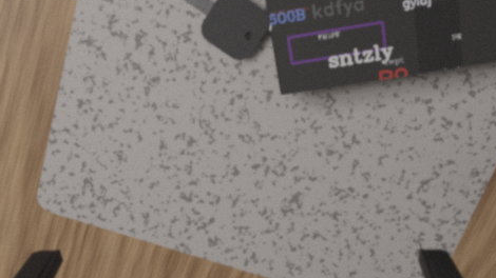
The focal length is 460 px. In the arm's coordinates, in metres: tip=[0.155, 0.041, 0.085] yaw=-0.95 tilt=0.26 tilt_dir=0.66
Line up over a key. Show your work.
Key: pixel (227, 20)
Going straight down, the gripper lands at: (260, 126)
Error right in the picture ~ -0.014 m
Error up in the picture ~ 0.052 m
Picture right, in the arm's axes = (cos(yaw), sin(yaw)) = (cos(-0.95), sin(-0.95)) = (0.582, -0.813)
Picture up, in the arm's axes = (-sin(yaw), cos(yaw)) = (0.813, 0.582)
Move = error right * picture right + error up * picture up = -0.014 * (0.582, -0.813) + 0.052 * (0.813, 0.582) = (0.034, 0.042) m
Goal = tip + move = (0.155, 0.041) + (0.034, 0.042) = (0.189, 0.083) m
Distance to move = sqrt(0.034**2 + 0.042**2) = 0.054 m
Already lined up (within 0.02 m)? 0.054 >= 0.02, so no
